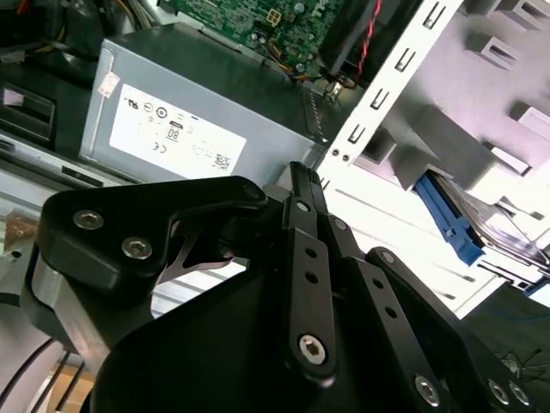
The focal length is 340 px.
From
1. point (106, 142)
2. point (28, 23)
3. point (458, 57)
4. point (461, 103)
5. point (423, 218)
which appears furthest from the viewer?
point (423, 218)

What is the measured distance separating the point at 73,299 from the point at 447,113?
0.371 metres

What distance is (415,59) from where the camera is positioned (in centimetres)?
16.9

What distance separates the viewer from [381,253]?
0.120 m

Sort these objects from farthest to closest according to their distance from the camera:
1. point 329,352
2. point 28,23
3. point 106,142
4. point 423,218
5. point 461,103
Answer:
point 423,218 → point 461,103 → point 28,23 → point 106,142 → point 329,352

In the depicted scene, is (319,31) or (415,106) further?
(415,106)

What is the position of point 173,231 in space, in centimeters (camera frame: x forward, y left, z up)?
(9.1, 2.7, -0.7)

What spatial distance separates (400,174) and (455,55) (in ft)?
0.413

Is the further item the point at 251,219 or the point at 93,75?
the point at 93,75

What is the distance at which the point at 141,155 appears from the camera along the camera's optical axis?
0.218 metres

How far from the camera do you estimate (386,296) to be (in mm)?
90

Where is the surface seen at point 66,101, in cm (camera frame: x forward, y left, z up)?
(30.6, 18.9, 9.3)

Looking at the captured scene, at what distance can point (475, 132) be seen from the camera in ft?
1.168

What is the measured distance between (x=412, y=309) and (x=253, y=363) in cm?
6.1

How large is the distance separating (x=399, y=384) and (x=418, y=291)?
0.158ft

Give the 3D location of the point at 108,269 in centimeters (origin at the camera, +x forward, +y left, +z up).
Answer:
(6.8, 3.3, -1.3)

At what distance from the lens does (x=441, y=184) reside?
1.069 feet

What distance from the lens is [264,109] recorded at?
21.4cm

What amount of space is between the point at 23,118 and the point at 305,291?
0.222m

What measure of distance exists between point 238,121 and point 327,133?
0.066m

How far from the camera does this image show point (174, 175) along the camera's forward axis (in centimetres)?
22.5

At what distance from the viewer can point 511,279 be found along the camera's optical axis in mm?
268

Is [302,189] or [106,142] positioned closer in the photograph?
[302,189]
